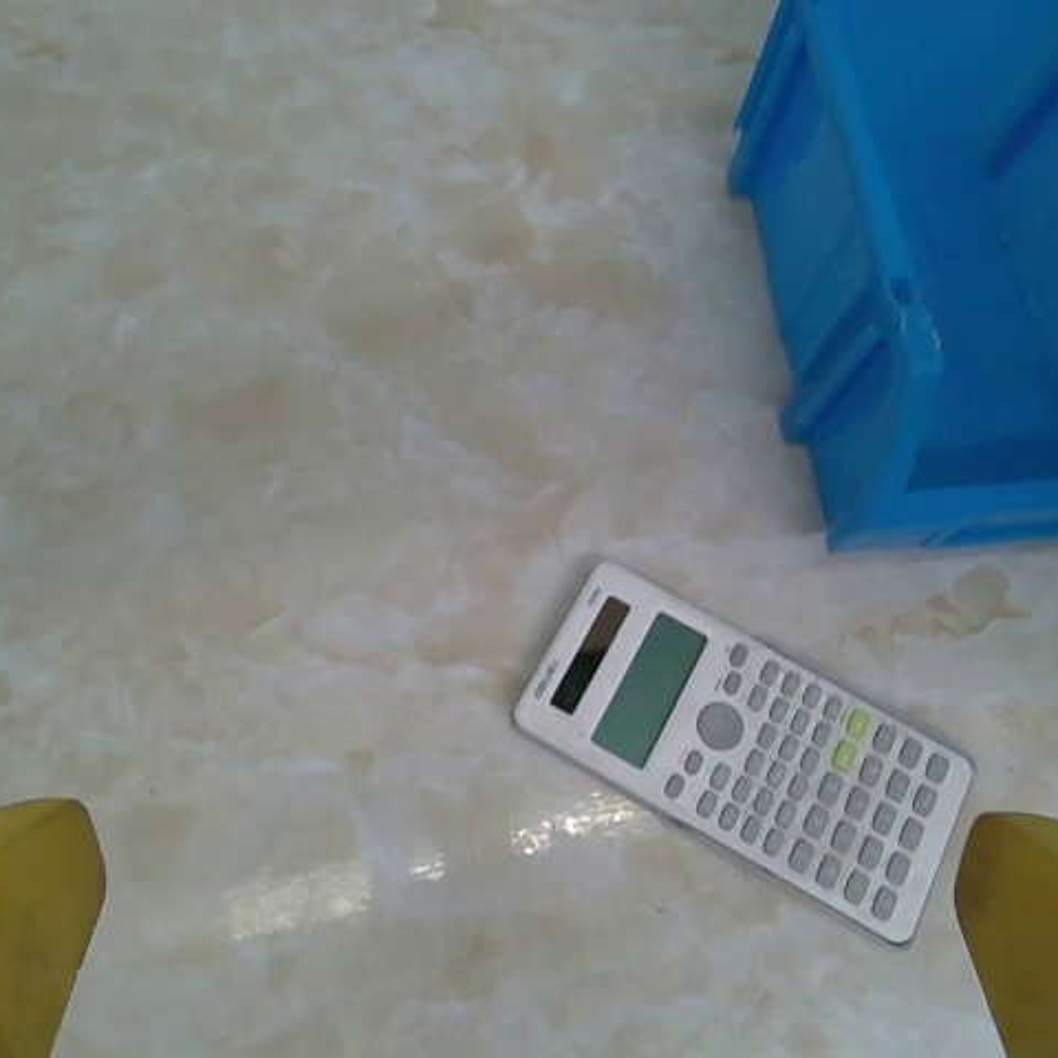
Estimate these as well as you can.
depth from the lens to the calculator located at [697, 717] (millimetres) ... 339
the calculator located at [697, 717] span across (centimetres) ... 7.9
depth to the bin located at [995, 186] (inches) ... 17.4
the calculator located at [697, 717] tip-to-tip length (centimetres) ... 17.0
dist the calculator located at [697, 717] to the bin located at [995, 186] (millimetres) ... 323
